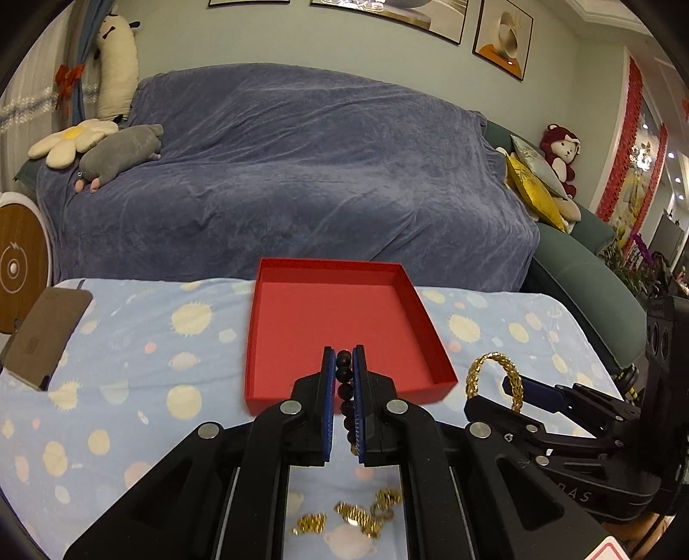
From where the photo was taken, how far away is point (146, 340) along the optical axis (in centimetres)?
29.1

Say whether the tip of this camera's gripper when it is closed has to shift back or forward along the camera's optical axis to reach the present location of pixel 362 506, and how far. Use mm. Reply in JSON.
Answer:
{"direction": "forward", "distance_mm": 70}

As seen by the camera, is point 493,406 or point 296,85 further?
point 296,85

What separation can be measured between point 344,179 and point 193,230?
1.785 ft

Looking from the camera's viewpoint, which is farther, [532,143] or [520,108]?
[532,143]

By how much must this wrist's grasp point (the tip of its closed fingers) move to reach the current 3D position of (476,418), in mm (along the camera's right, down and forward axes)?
(77, 41, 0)

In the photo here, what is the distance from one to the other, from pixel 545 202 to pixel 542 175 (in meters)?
0.25

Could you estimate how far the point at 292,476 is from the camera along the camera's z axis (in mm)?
213

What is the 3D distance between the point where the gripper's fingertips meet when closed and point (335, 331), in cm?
25.2

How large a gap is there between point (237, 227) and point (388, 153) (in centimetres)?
76.6

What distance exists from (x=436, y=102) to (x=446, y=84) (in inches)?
9.21

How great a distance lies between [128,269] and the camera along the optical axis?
0.72m

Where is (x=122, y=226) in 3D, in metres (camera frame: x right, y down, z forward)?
(-0.750, -0.211, 0.645)

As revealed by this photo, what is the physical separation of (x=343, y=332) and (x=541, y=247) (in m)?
1.18

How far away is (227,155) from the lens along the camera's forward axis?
0.94 meters

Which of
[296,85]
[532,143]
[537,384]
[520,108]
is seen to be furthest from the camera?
[532,143]

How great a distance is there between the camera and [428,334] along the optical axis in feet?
1.18

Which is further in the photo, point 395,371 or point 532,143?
point 532,143

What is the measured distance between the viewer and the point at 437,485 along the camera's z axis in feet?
0.14

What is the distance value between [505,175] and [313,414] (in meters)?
1.65

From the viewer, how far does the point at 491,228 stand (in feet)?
3.15

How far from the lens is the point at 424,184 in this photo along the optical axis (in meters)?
1.04

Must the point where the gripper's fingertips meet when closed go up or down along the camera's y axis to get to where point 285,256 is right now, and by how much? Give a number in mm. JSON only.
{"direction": "up", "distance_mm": 139}

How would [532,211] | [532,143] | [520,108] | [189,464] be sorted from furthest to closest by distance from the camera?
[532,143], [520,108], [532,211], [189,464]

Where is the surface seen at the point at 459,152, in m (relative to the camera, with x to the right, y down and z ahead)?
(0.607, -0.732, 1.201)

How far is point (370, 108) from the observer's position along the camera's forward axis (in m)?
1.07

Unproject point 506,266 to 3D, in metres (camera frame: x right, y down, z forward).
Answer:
(0.705, -0.100, 1.020)
